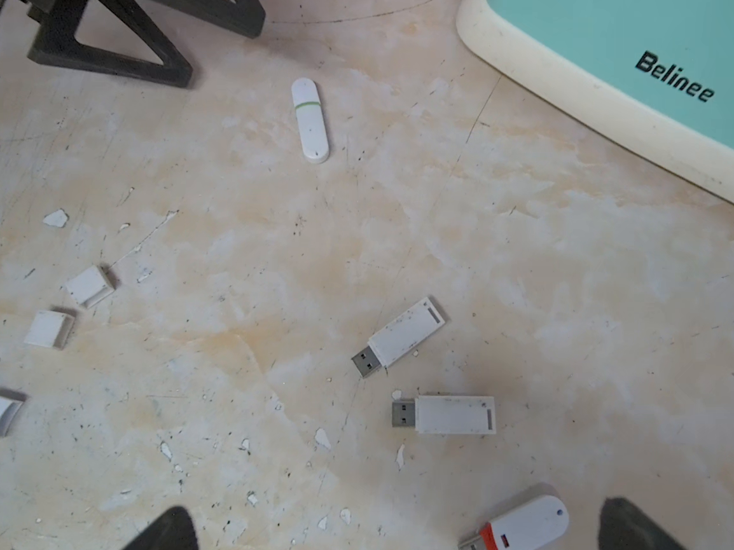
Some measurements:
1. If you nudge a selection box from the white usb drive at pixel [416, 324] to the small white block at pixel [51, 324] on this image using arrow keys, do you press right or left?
left
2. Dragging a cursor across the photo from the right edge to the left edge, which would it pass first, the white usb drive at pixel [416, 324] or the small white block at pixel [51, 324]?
the white usb drive
